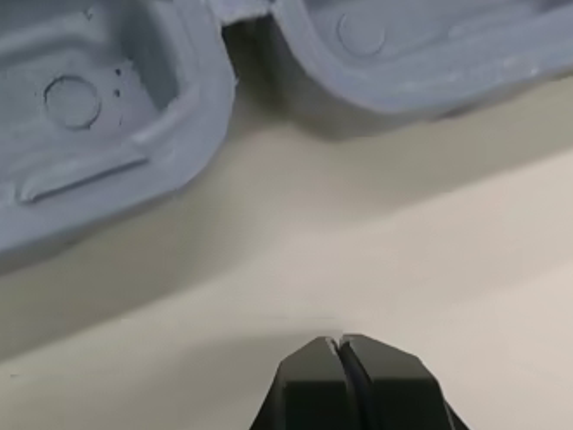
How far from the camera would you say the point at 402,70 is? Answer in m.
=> Somewhere near 0.094 metres.
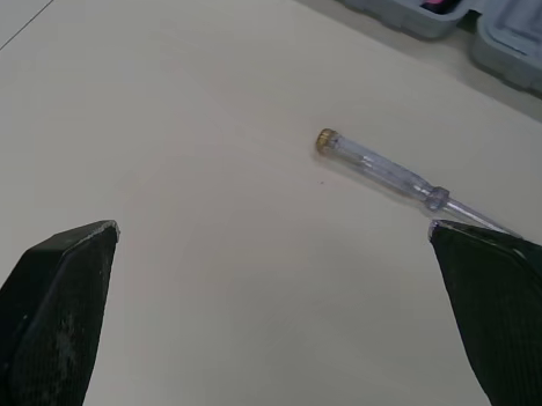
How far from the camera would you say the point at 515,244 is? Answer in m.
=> Somewhere near 0.078 metres.
